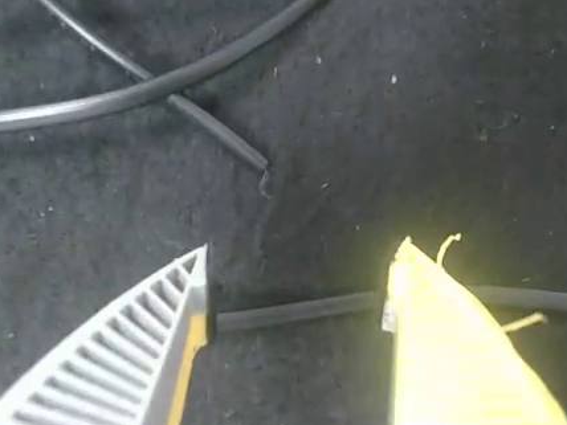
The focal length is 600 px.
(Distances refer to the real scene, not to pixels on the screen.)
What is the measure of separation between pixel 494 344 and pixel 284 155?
2.77 inches

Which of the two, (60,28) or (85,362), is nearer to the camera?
(85,362)

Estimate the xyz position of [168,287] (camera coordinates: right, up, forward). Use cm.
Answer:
(-2.2, -1.5, 11.8)

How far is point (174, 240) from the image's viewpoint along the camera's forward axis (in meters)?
0.151

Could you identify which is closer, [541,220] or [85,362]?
[85,362]

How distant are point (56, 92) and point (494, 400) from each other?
0.120m

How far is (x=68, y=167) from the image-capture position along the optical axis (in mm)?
150

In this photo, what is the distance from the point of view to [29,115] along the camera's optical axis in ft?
0.459

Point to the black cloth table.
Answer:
[501,70]

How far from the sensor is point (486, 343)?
101 mm

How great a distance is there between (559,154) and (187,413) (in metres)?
0.113

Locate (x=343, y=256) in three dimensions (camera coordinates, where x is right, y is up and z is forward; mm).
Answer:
(15, -11, 152)

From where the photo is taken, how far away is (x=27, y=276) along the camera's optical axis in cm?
15.1

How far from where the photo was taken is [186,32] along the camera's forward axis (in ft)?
0.490

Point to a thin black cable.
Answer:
(296,310)

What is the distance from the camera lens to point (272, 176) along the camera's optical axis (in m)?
0.151

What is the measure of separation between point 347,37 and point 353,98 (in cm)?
1.5

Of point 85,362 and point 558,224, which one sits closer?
point 85,362

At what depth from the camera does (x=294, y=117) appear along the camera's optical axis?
150mm
